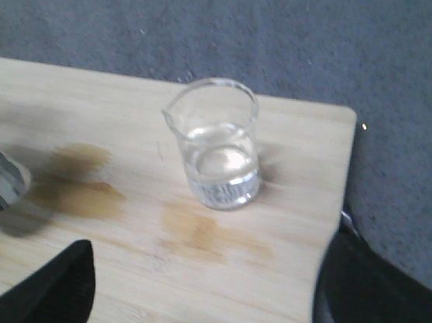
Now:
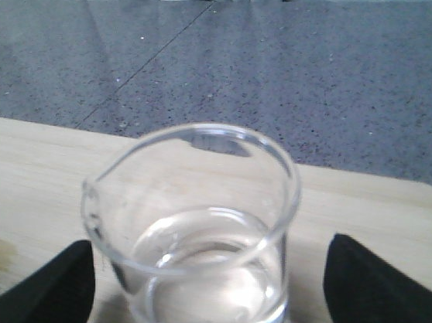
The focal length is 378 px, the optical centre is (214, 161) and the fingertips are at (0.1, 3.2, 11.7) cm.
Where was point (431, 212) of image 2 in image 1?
[347, 124]
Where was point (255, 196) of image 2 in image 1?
[240, 116]
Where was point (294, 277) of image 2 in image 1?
[264, 160]
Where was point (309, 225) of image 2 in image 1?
[274, 134]
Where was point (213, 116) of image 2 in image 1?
[217, 62]
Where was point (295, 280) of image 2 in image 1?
[264, 162]
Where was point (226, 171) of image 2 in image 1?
[226, 103]
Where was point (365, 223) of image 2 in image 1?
[306, 132]
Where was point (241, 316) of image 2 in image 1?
[235, 170]
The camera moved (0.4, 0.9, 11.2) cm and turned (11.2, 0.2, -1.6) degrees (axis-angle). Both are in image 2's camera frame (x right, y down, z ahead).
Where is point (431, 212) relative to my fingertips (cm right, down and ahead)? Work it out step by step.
In image 1: (347, 124)
Lens distortion: small
Corrected for the turn = (347, 124) rotated by (-11.2, -0.2, 1.6) degrees = (346, 202)
Disparity in x = 346 - 431 = -85 px
Pixels from centre = 346 - 214 = 132 px
Depth = (focal length * move right - pixels from centre * move ahead) / disparity = (378 * 0.4 - 132 * 11.2) / (-85) = (151.2 - 1478.4) / (-85) = -1327.2 / (-85) = 15.6 cm
Right of the camera = (x - centre x) * depth / focal length = (431 - 214) * 15.6 / 378 = 9.0 cm
Down from the camera = (y - centre y) * depth / focal length = (212 - 161) * 15.6 / 378 = 2.1 cm
Offset = (right, down, depth) - fingertips = (9.0, 2.1, 15.6) - (0.1, 3.2, 11.7) = (8.9, -1.1, 3.9) cm
Between the fingers? no
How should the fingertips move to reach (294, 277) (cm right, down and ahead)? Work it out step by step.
In image 1: (264, 160)
Lens distortion: too large to triangulate
Depth by eye ~ 13.4 cm
Right of the camera = (x - centre x) * depth / focal length = (294 - 214) * 13.4 / 378 = 2.8 cm
Down from the camera = (y - centre y) * depth / focal length = (277 - 161) * 13.4 / 378 = 4.1 cm
Offset = (right, down, depth) - fingertips = (2.8, 4.1, 13.4) - (0.1, 3.2, 11.7) = (2.7, 0.9, 1.7) cm
Between the fingers? maybe
